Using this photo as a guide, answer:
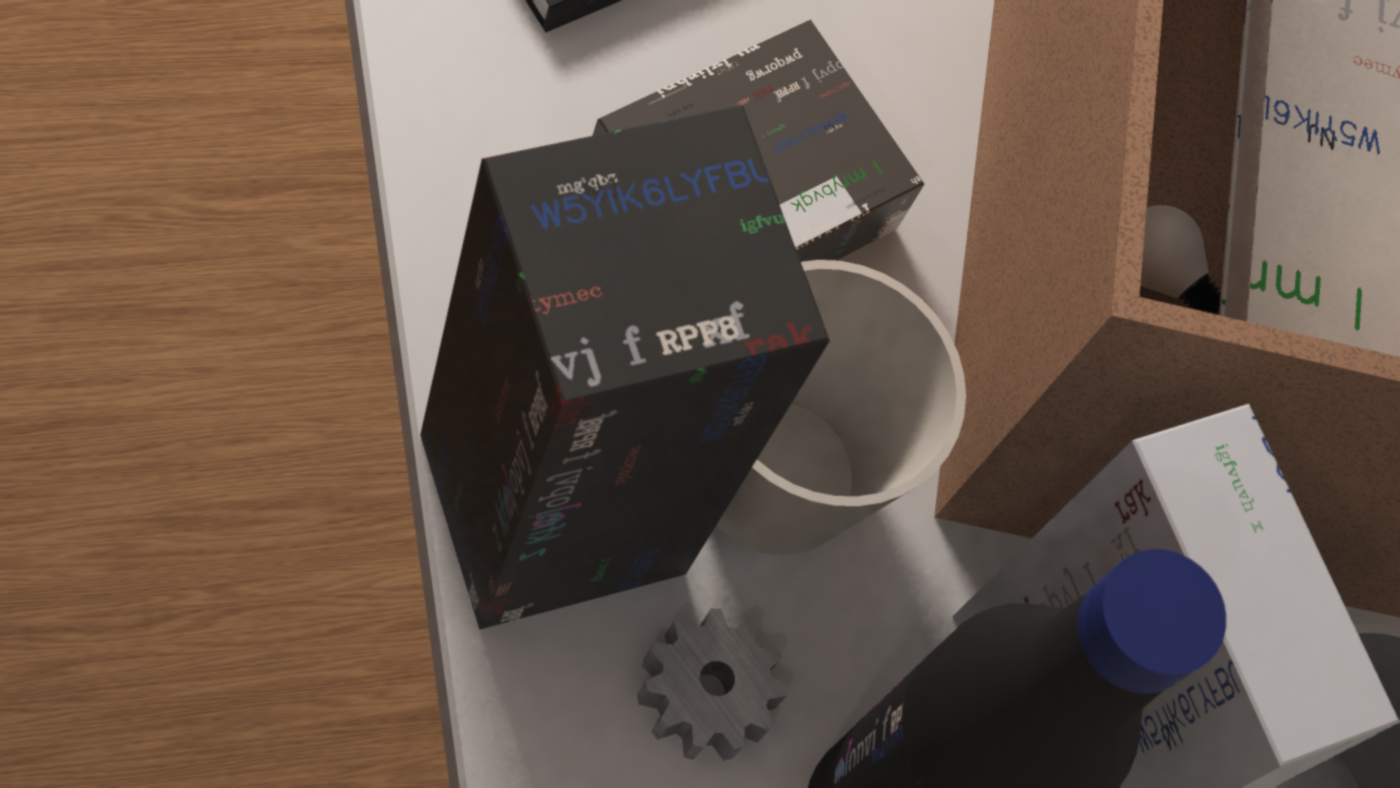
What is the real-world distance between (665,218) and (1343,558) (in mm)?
301

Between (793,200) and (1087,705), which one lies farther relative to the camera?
(793,200)

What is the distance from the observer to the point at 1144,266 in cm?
80.1

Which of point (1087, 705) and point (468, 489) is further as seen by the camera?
point (468, 489)

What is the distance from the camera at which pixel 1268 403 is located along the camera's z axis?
65.6 centimetres

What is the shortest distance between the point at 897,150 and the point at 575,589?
0.629ft

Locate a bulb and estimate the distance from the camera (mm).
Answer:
(1177, 259), 798 mm

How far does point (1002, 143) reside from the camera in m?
0.795

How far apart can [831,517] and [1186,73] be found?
0.271 metres

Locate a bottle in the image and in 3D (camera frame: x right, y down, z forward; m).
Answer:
(1039, 688), at (0.084, 0.073, 0.561)

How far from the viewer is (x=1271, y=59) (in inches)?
29.86

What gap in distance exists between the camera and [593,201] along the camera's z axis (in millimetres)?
573

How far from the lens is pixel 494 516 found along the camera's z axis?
66.3cm

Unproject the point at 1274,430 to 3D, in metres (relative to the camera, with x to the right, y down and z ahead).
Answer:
(0.169, 0.011, 0.672)

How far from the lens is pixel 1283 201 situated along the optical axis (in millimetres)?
745

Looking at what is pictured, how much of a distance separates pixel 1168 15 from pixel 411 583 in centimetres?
79.3

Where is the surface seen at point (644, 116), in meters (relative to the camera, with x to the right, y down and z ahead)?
(-0.019, -0.094, 0.769)

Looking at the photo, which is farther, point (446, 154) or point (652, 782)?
point (446, 154)

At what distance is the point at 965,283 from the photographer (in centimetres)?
80.5
